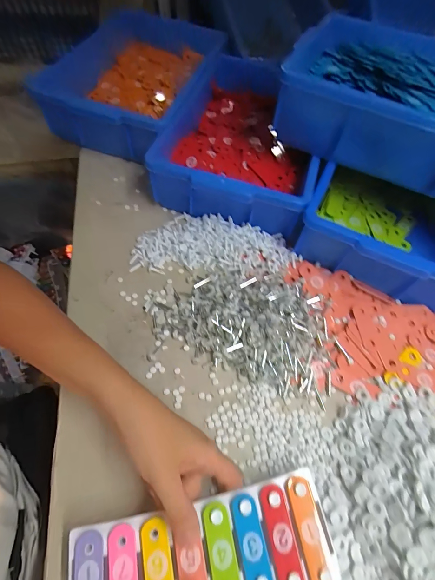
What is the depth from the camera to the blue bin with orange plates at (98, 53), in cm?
55.9
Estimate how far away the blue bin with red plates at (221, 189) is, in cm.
52.7
